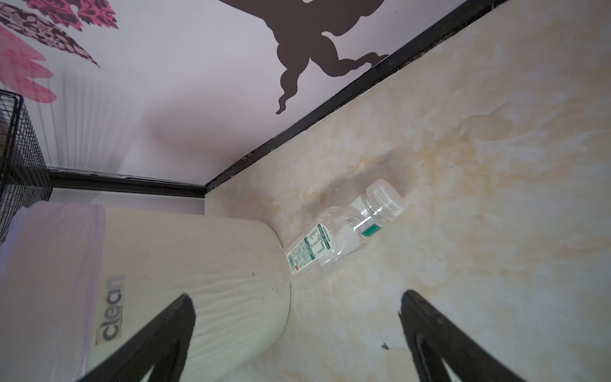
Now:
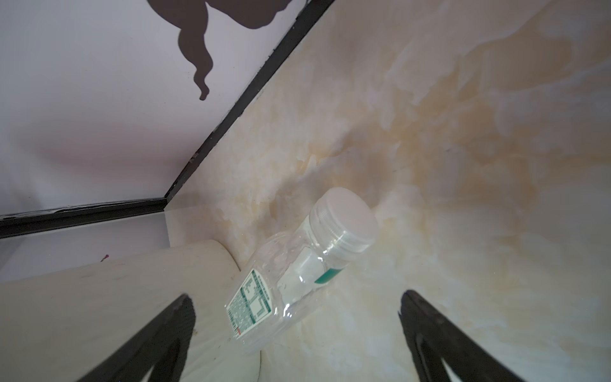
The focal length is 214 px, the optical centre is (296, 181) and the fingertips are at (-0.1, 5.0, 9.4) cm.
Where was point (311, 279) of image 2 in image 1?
[360, 231]
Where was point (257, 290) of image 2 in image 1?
[320, 236]
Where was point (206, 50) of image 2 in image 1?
[296, 83]
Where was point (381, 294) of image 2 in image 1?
[399, 253]
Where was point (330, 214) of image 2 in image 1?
[381, 191]
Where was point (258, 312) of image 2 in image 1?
[318, 251]
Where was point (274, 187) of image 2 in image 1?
[327, 182]
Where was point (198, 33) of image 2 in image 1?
[296, 73]
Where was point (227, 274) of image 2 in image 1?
[273, 244]
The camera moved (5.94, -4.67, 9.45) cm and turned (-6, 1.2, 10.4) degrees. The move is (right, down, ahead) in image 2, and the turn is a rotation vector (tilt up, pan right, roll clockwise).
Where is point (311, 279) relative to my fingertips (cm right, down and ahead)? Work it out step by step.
Match in image 1: (360, 231)
Lens distortion: small
Without the rotation = (360, 231) rotated by (6, -1.2, -10.4) degrees = (360, 196)
Parallax in y = 196 - 279 = -83 px
Pixels from centre = 196 - 181 = 15 px
Depth = (focal length × move down - pixels from centre × move ahead) / parallax = (214 × (-4.67) - 15 × 9.45) / (-83) = (-999.38 - 141.75) / (-83) = -1141.13 / (-83) = 13.7 cm
Right of the camera ≈ 1.0 cm
Down from the camera ≈ 5.9 cm
Offset = (right, down, depth) - fingertips = (1.0, 5.9, 13.7) - (-0.1, 5.0, 9.4) = (1.1, 0.9, 4.3) cm
Is that point where the fingertips would close? no
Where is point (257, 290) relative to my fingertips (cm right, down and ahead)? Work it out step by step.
Match in image 1: (320, 236)
Lens distortion: small
Without the rotation = (320, 236) rotated by (6, -1.2, -10.4) degrees = (322, 208)
Parallax in y = 208 - 290 = -82 px
Pixels from centre = 208 - 181 = 27 px
Depth = (focal length × move down - pixels from centre × move ahead) / parallax = (214 × (-4.67) - 27 × 9.45) / (-82) = (-999.38 - 255.15) / (-82) = -1254.53 / (-82) = 15.3 cm
Right of the camera ≈ -2.8 cm
Down from the camera ≈ 7.3 cm
Offset = (right, down, depth) - fingertips = (-2.8, 7.3, 15.3) - (-0.1, 5.0, 9.4) = (-2.7, 2.3, 5.9) cm
Is that point where the fingertips would close? no
